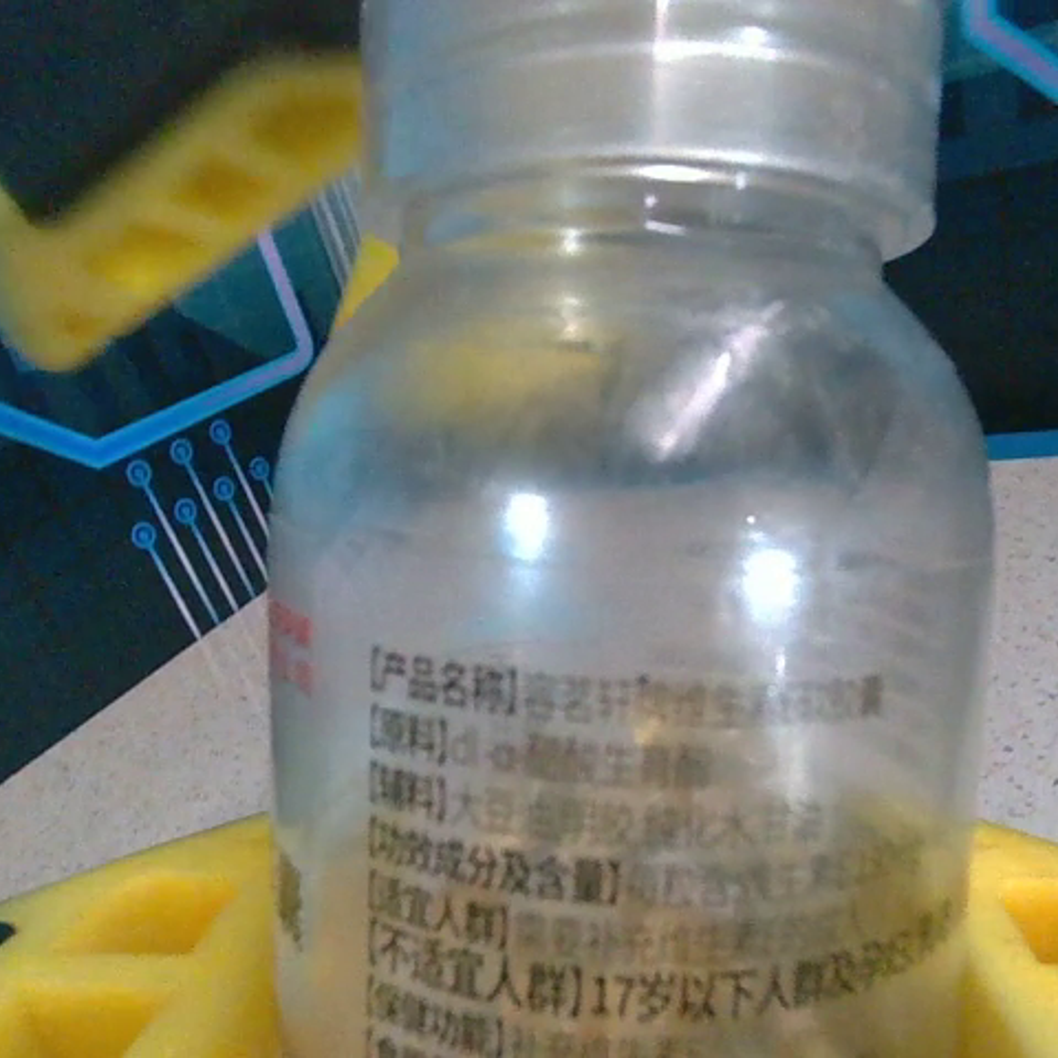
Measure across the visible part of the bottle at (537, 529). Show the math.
Real size ≈ 4.8 cm
Endpoints: (274, 529), (990, 529)
Apparent size = 990 − 274 = 716 px
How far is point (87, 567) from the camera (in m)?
0.555
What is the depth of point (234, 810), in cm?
42.0
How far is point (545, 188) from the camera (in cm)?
5.2
